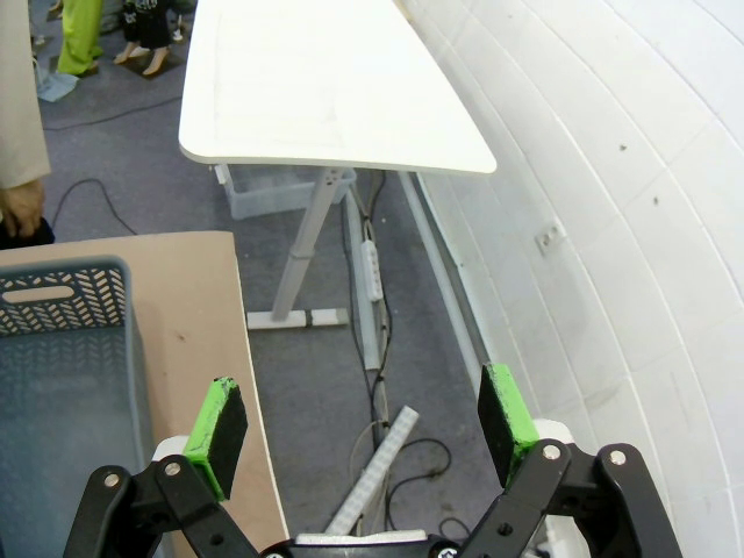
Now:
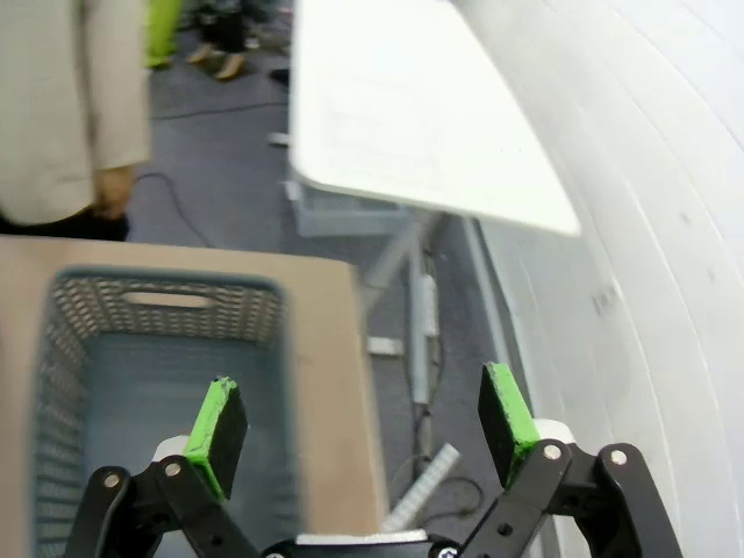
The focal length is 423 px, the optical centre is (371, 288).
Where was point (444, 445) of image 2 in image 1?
[403, 408]
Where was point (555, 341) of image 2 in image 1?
[504, 290]
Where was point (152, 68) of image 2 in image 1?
[79, 75]
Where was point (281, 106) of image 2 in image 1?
hidden
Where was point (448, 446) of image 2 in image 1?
[406, 409]
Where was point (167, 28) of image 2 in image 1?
[90, 33]
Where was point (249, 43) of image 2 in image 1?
[175, 36]
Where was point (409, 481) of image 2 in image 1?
[371, 450]
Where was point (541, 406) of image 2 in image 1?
[497, 356]
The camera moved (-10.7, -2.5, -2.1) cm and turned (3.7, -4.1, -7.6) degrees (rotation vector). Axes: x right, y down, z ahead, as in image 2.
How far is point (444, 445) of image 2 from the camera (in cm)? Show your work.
Match in image 1: (403, 408)
Lens distortion: too large to triangulate
Estimated depth ≈ 143.2 cm
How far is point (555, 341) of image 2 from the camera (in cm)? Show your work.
Match in image 1: (504, 290)
Lens distortion: too large to triangulate
Estimated depth ≈ 149.0 cm
